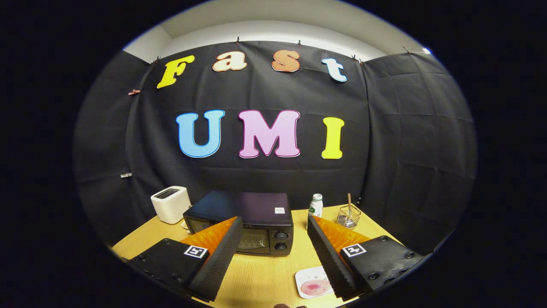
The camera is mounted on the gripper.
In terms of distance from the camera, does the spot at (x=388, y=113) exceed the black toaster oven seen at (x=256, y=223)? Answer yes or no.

Yes

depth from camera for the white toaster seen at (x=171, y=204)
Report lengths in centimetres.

Approximately 48.1 centimetres

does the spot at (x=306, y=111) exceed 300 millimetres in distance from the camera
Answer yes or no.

Yes

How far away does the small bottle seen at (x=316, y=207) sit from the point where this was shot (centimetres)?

Approximately 51.0 centimetres

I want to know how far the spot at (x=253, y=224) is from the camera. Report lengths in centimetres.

Approximately 32.5 centimetres

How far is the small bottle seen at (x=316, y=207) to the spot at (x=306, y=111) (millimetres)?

Approximately 649 millimetres

